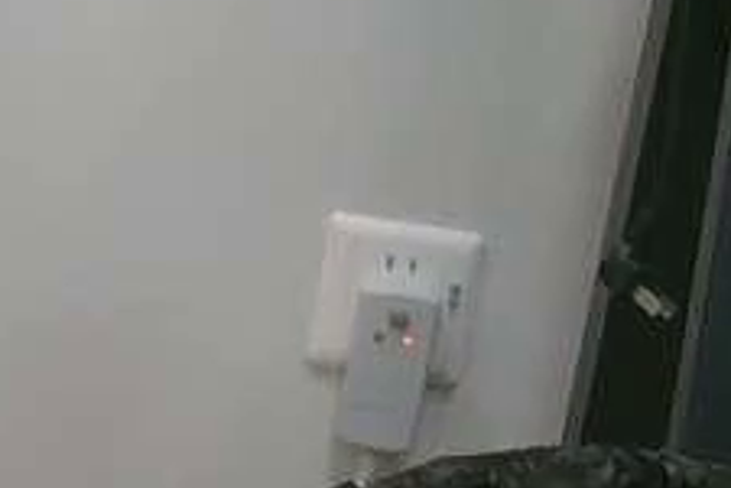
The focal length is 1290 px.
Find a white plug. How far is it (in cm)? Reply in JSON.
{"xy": [394, 326], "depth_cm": 67.7}
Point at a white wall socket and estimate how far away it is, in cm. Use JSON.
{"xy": [401, 255], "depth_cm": 69.8}
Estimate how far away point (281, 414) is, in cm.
73.1
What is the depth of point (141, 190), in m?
0.703
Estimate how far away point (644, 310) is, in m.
0.585
